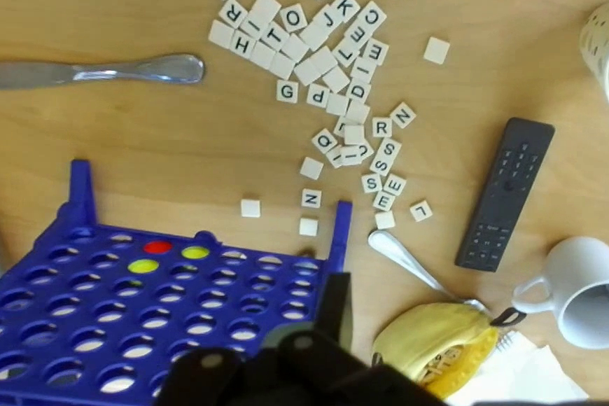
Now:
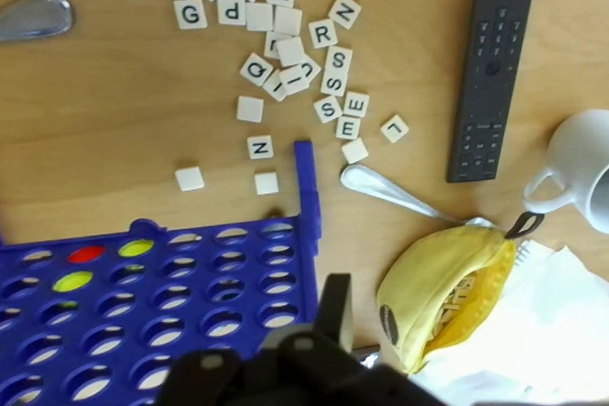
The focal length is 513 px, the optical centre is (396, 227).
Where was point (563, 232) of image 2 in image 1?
[547, 332]
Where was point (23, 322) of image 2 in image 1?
[101, 287]
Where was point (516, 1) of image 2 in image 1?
[537, 140]
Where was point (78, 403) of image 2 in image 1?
[126, 359]
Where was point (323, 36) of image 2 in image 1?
[382, 129]
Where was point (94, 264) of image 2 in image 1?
[162, 257]
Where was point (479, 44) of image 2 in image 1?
[501, 165]
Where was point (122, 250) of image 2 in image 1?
[184, 252]
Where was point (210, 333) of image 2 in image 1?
[232, 335]
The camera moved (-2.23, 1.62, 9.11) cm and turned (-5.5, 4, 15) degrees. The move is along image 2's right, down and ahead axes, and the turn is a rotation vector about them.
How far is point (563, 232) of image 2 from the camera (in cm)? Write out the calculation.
In image 1: (547, 332)
Lens distortion: small
Corrected for the turn = (547, 332) rotated by (5.5, -4, -15) degrees = (523, 244)
Shift in x = 523 - 563 = -40 px
Pixels from centre = 523 - 396 = 127 px
Depth = (focal length * move right - pixels from centre * move ahead) / shift = (513 * (-2.23) - 127 * 9.11) / (-40) = (-1143.99 - 1156.97) / (-40) = -2300.96 / (-40) = 57.5 cm
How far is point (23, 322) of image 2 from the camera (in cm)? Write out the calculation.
In image 1: (101, 287)
Lens distortion: small
Corrected for the turn = (101, 287) rotated by (5.5, -4, -15) degrees = (77, 320)
Shift in x = 77 - 23 = 54 px
Pixels from centre = 77 - 396 = -319 px
Depth = (focal length * move right - pixels from centre * move ahead) / shift = (513 * (-2.23) - (-319) * 9.11) / 54 = (-1143.99 - (-2906.09)) / 54 = 1762.1 / 54 = 32.6 cm
